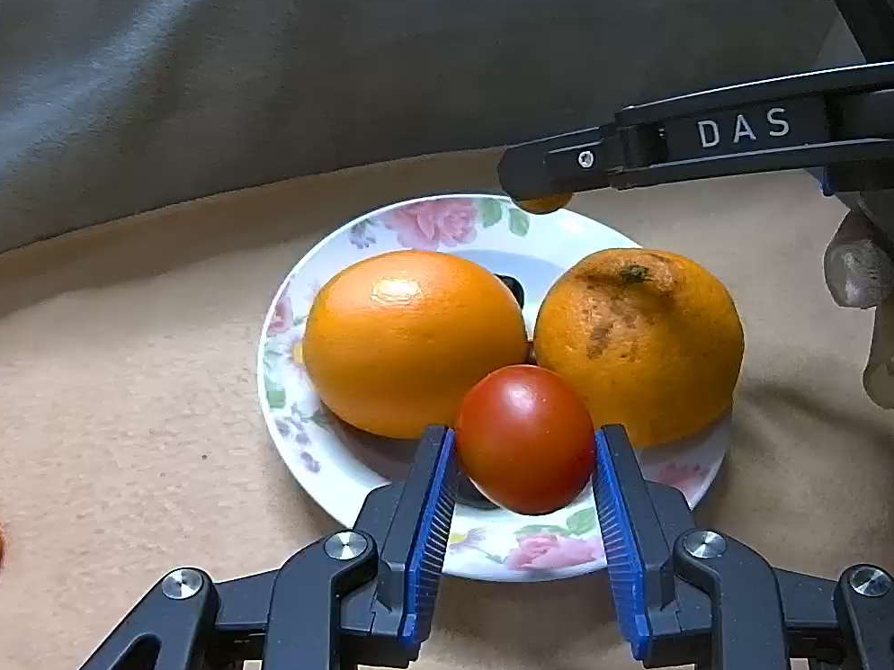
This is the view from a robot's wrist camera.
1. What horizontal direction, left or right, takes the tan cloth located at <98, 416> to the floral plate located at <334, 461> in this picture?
right
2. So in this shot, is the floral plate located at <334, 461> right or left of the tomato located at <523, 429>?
left
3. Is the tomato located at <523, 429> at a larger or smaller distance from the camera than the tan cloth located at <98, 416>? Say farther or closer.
closer
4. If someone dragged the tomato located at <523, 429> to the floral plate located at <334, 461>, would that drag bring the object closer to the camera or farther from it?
farther
